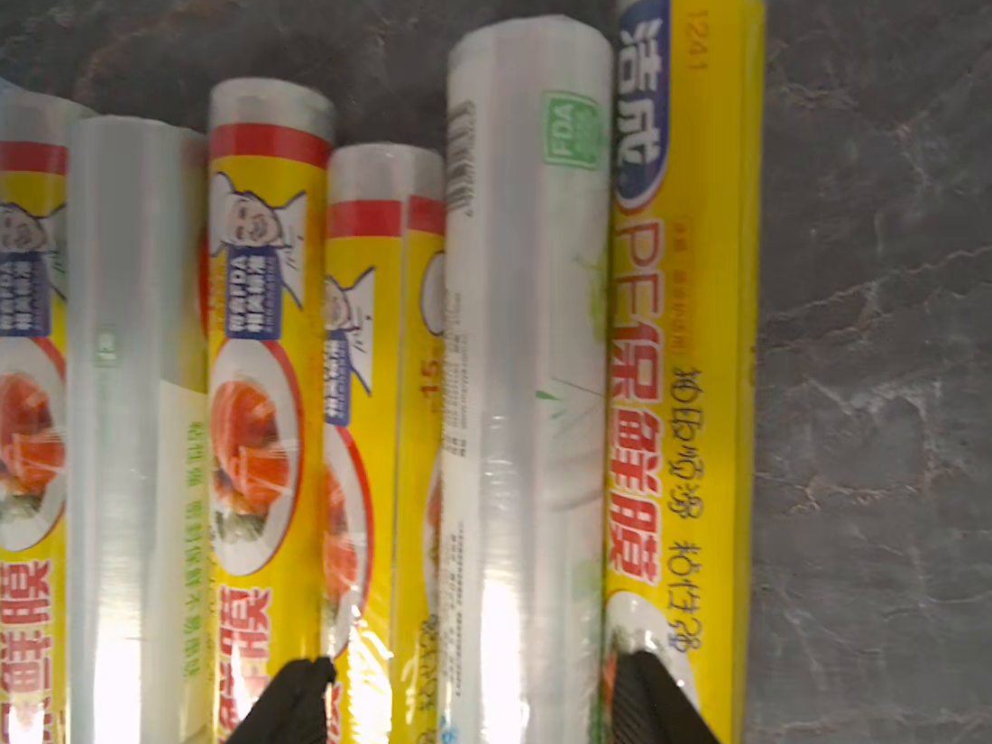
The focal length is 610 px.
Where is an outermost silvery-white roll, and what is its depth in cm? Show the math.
Pixel: (528, 82)
Endpoints: (442, 466), (603, 469)
Size in the image = √((603 − 442)² + (469 − 466)²) = 161 px
Actual size ≈ 4.5 cm
Depth = focal length × actual size / size in the image = 610 × 4.5 / 161 = 17.0 cm
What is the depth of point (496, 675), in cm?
16.6
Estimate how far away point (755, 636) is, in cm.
19.3
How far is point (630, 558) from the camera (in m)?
0.167
